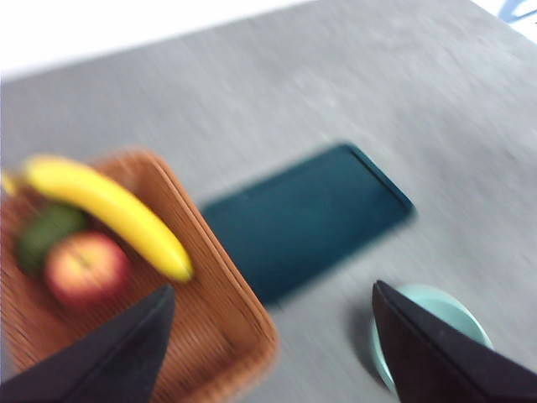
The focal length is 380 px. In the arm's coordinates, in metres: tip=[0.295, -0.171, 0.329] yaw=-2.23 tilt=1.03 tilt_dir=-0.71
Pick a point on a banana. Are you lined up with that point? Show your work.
Banana: at (64, 180)
Spot straight below the gripper: below the image
Offset right in the image ≈ -0.193 m
Offset up in the image ≈ 0.198 m
Image right, in the arm's axes = (cos(yaw), sin(yaw)) = (cos(-2.23), sin(-2.23)) = (-0.612, -0.790)
Image up, in the arm's axes = (-sin(yaw), cos(yaw)) = (0.790, -0.612)
Move = offset right × image right + offset up × image up = -0.193 × (-0.612, -0.790) + 0.198 × (0.790, -0.612) = (0.275, 0.031) m
Target = tip + move = (0.295, -0.171) + (0.275, 0.031) = (0.570, -0.140) m
Distance to move = √(0.275² + 0.031²) = 0.277 m
Lined up (within 0.02 m)? 0.277 ≥ 0.02, so no
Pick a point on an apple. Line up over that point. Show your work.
Apple: at (86, 268)
Spot straight below the gripper: below the image
Offset right in the image ≈ -0.154 m
Offset up in the image ≈ 0.116 m
Image right, in the arm's axes = (cos(yaw), sin(yaw)) = (cos(-2.23), sin(-2.23)) = (-0.612, -0.790)
Image up, in the arm's axes = (-sin(yaw), cos(yaw)) = (0.790, -0.612)
Move = offset right × image right + offset up × image up = -0.154 × (-0.612, -0.790) + 0.116 × (0.790, -0.612) = (0.186, 0.051) m
Target = tip + move = (0.295, -0.171) + (0.186, 0.051) = (0.481, -0.120) m
Distance to move = √(0.186² + 0.051²) = 0.193 m
Lined up already (within 0.02 m)? 0.193 ≥ 0.02, so no
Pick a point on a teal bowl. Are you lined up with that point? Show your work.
Teal bowl: at (431, 298)
Spot straight below the gripper: below the image
Offset right in the image ≈ 0.203 m
Offset up in the image ≈ 0.133 m
Image right, in the arm's axes = (cos(yaw), sin(yaw)) = (cos(-2.23), sin(-2.23)) = (-0.612, -0.790)
Image up, in the arm's axes = (-sin(yaw), cos(yaw)) = (0.790, -0.612)
Move = offset right × image right + offset up × image up = 0.203 × (-0.612, -0.790) + 0.133 × (0.790, -0.612) = (-0.019, -0.242) m
Target = tip + move = (0.295, -0.171) + (-0.019, -0.242) = (0.276, -0.413) m
Distance to move = √((-0.019)² + (-0.242)²) = 0.243 m
Lined up (within 0.02 m)? 0.243 ≥ 0.02, so no
